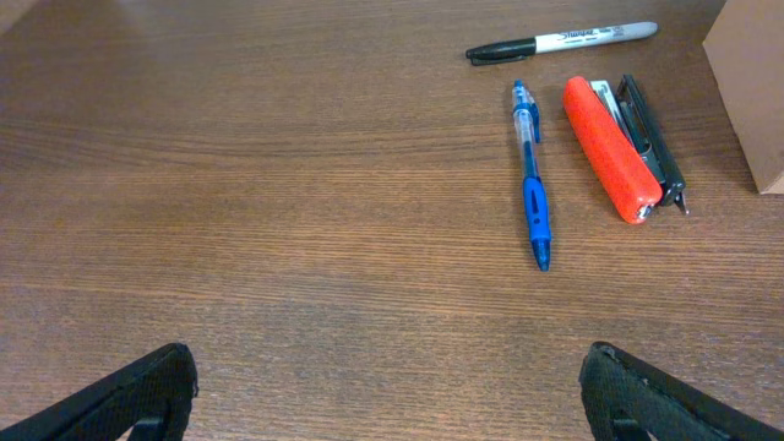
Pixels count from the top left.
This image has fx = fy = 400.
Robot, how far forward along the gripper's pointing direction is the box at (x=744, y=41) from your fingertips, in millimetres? about 188 mm
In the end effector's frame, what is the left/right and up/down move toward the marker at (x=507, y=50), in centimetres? 8.6 cm right and 5.6 cm up
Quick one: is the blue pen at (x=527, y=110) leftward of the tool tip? no
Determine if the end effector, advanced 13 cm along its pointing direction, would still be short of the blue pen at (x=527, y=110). yes
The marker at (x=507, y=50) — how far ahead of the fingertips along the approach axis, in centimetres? about 25.1 cm
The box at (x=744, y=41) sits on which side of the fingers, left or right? right
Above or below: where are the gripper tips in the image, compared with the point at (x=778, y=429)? above
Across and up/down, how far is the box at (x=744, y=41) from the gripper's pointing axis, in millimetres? 209 mm right and 65 mm up
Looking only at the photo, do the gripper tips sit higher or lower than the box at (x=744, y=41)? lower
